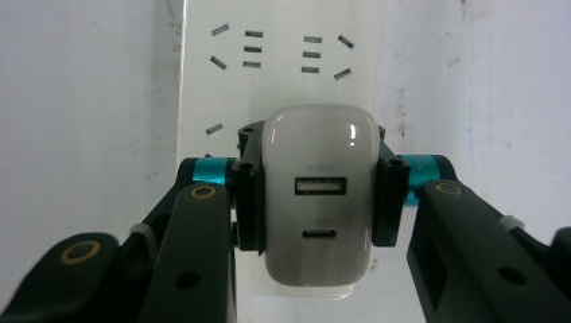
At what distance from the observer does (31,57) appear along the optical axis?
151 mm

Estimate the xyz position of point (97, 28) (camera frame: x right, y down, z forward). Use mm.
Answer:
(-97, -68, 150)

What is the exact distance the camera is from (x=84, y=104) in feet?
0.51

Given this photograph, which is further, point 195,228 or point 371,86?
point 371,86

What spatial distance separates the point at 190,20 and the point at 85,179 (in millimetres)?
105

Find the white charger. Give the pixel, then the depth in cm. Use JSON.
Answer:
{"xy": [321, 195], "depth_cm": 9.1}

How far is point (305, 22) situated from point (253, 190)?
80mm

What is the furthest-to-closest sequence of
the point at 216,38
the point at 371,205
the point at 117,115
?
the point at 117,115
the point at 216,38
the point at 371,205

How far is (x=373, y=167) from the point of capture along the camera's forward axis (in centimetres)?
8.9

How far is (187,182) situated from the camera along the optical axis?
8.5 cm

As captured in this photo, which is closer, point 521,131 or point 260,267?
point 260,267

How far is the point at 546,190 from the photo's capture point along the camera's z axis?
16.5 centimetres

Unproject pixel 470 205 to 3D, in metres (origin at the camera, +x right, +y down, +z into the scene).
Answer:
(0.044, 0.010, 0.068)

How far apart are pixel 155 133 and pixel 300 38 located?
9.1 centimetres

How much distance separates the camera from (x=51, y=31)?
0.491ft

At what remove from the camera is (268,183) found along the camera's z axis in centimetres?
9.1

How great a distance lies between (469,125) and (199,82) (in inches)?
5.62

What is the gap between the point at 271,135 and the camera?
89 mm
